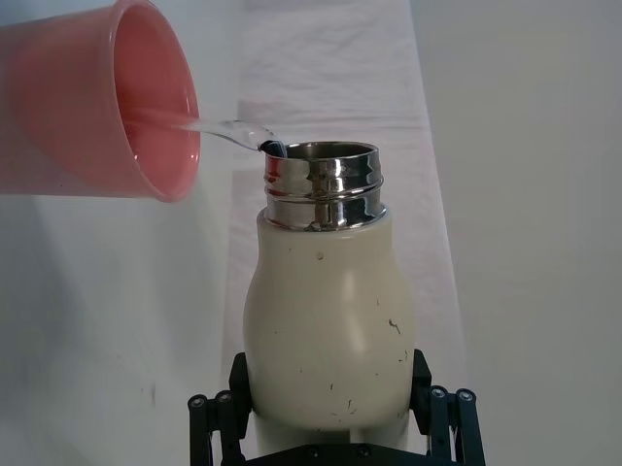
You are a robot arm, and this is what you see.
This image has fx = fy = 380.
### Estimate the distance between the camera and the thermos at (x=330, y=316). No need to be exact.
~5 inches

### Depth comparison between the cup lid at (x=96, y=102) and the surface at (x=264, y=94): which is farther?
the surface at (x=264, y=94)

### how far away is the surface at (x=38, y=29) from the camera in this shot
No need to be exact.
~4 inches

### Estimate how far the cup lid at (x=96, y=102) lies from the surface at (x=568, y=85) in the physical scene. No need to be exact.
~43 inches

### Which would the camera see as farther away: the surface at (x=59, y=452) or the surface at (x=545, y=230)?
the surface at (x=545, y=230)

